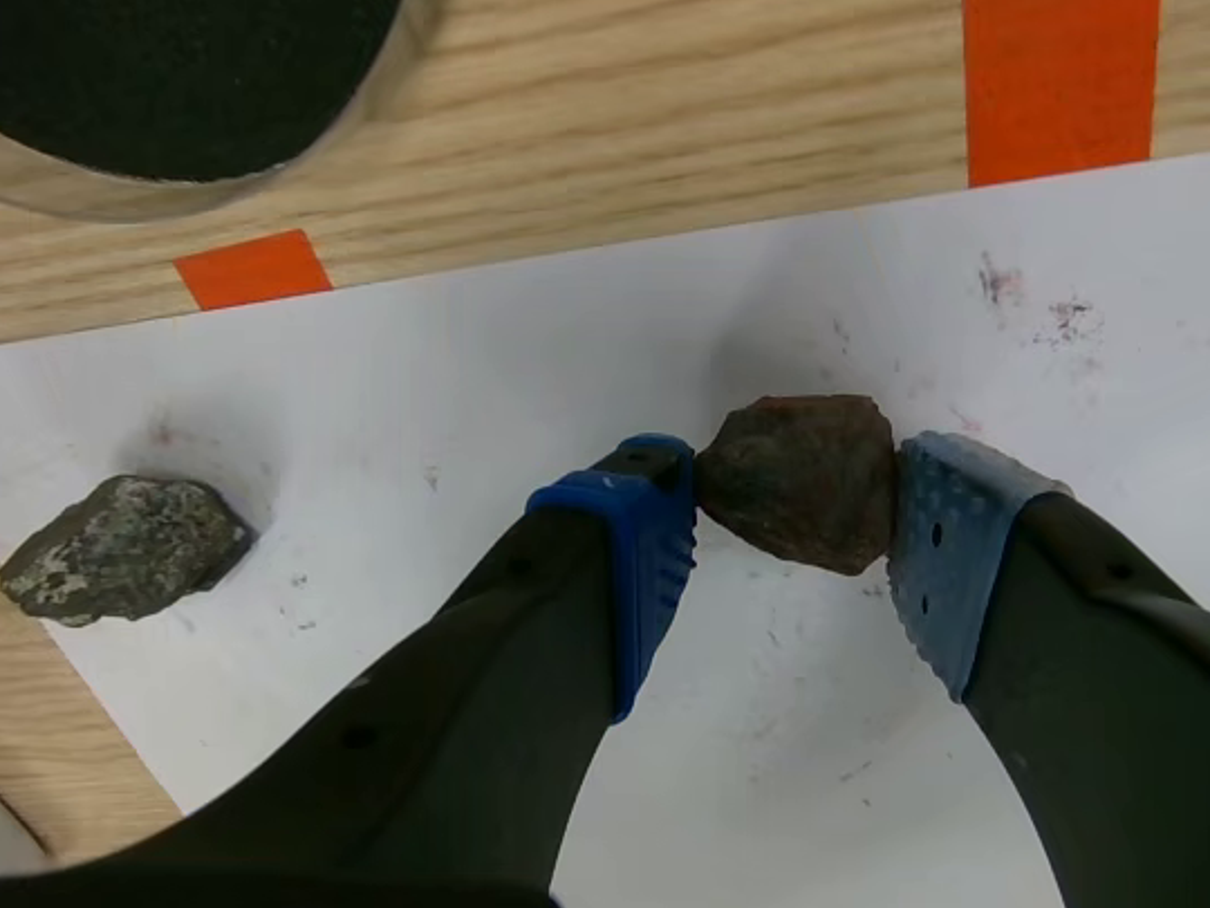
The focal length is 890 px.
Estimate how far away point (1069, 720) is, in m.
0.099
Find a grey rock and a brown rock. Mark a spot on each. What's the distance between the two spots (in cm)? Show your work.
Grey rock: pixel (126, 548), depth ≈ 12.1 cm
Brown rock: pixel (803, 462), depth ≈ 12.7 cm
Difference across the image ≈ 9.5 cm
Depth difference = 12.7 - 12.1 = 0.6 cm
Total distance = sqrt(difference across the image^2 + depth difference^2) = sqrt(9.5^2 + 0.6^2) = 9.5 cm
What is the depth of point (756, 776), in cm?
15.6
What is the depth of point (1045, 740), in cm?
10.5
